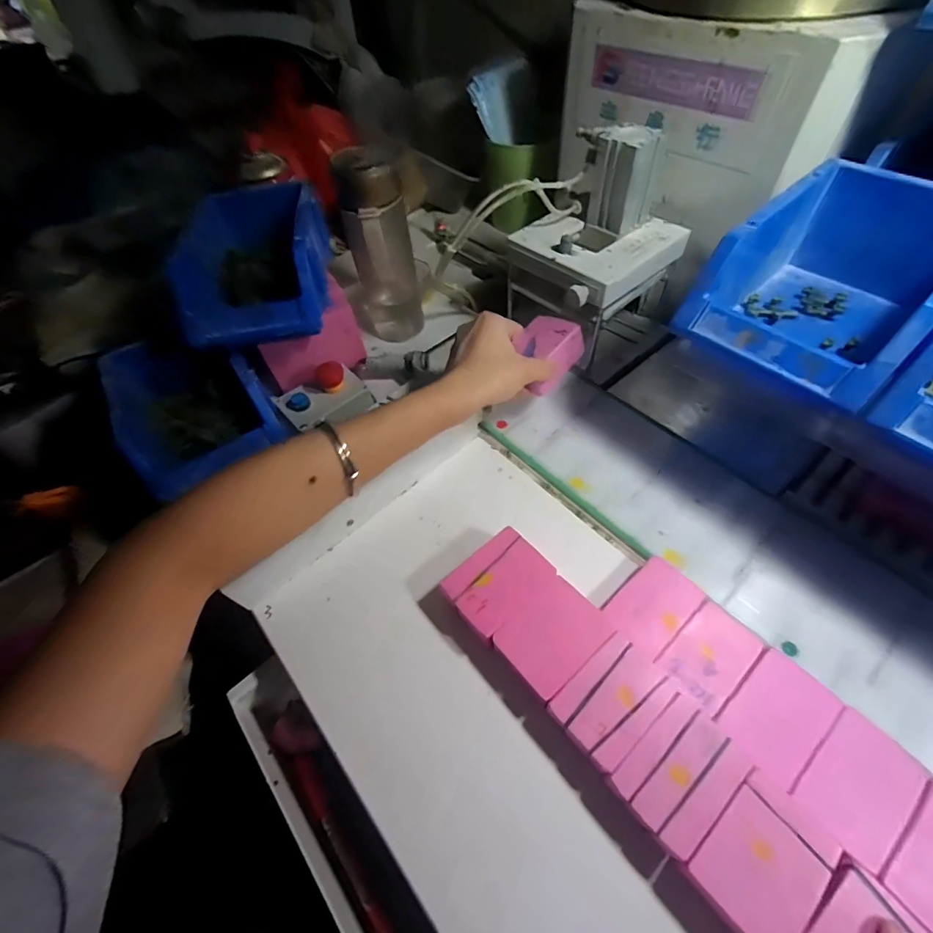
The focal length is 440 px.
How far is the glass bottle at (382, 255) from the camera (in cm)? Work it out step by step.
Edges: (362, 146), (395, 342)
Actual size ≈ 21.8 cm
Size in pixels = sqrt((395 - 362)^2 + (342 - 146)^2) = 199 px
Distance = focal length * actual size / size in pixels = 440 * 21.8 / 199 = 48.2 cm
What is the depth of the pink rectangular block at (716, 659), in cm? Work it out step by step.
Edges: (739, 622), (685, 690)
Actual size ≈ 5.9 cm
Size in pixels = sqrt((739 - 685)^2 + (690 - 622)^2) = 87 px
Distance = focal length * actual size / size in pixels = 440 * 5.9 / 87 = 29.8 cm
